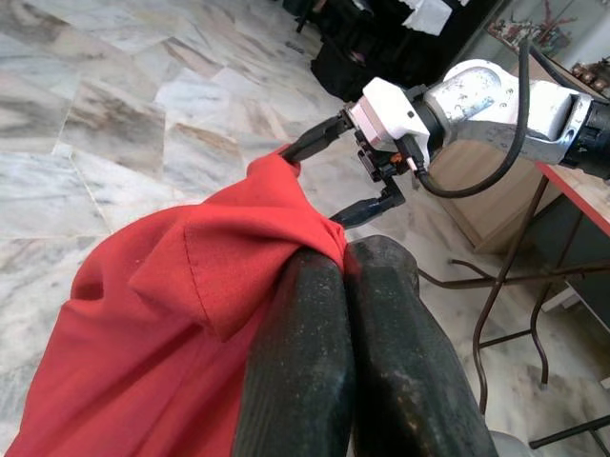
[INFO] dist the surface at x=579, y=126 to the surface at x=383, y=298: 33.7 cm
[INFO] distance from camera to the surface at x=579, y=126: 31.5 cm
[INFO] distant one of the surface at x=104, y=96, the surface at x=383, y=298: the surface at x=104, y=96
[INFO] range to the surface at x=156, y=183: 116.1 cm
